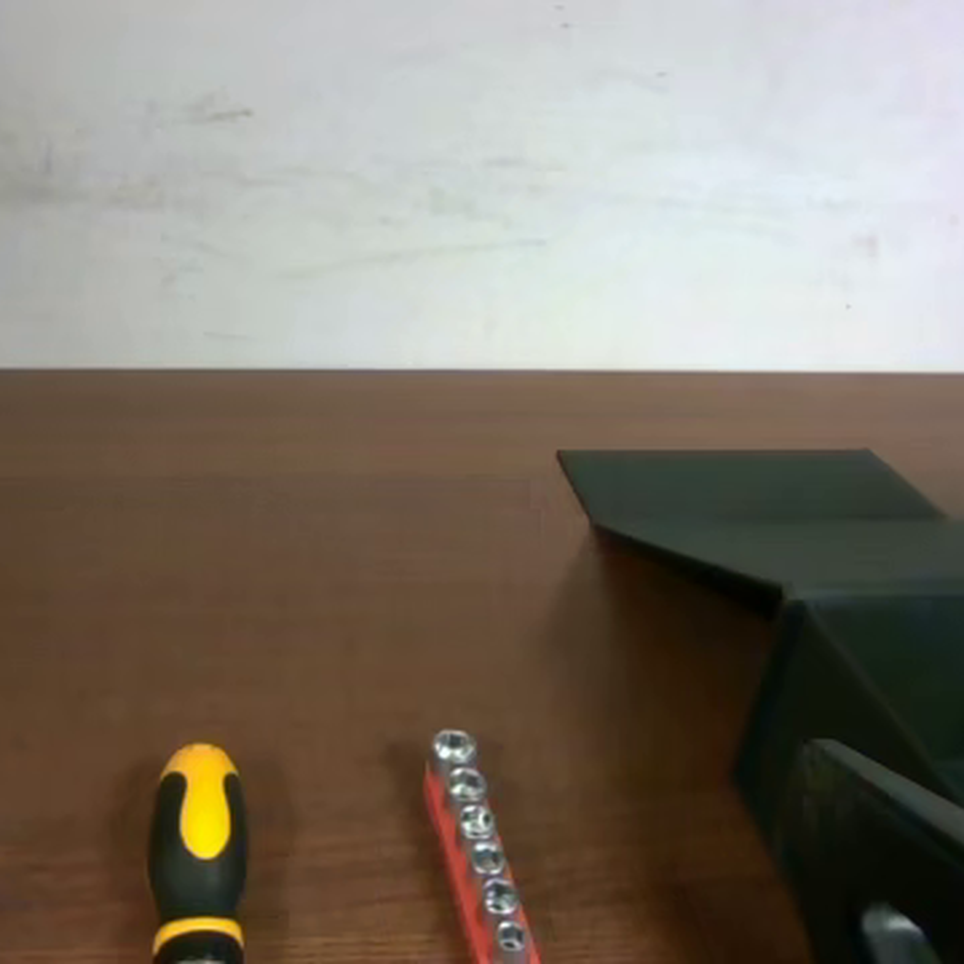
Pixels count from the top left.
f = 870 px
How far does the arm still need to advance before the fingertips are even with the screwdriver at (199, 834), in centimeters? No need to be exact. 11
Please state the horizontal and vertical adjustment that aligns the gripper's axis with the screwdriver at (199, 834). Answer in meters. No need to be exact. left: 0.05, down: 0.13
